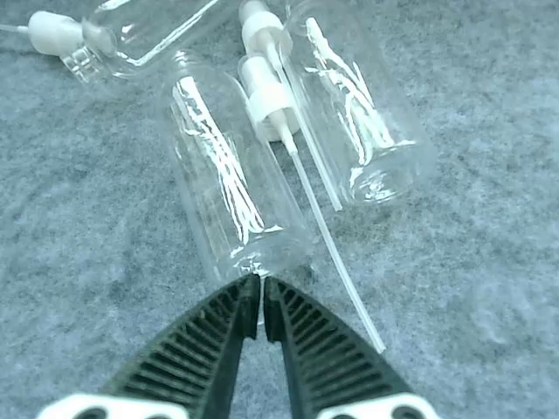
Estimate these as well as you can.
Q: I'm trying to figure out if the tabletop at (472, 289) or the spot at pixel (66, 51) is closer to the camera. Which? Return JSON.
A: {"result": "tabletop at (472, 289)"}
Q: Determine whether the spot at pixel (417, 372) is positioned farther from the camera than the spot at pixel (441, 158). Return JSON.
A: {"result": false}
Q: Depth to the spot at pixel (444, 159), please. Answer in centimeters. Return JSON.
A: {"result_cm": 17.6}
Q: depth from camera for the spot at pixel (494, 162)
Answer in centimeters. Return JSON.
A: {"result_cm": 17.3}
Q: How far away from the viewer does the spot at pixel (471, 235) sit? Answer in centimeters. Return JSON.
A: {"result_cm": 16.1}
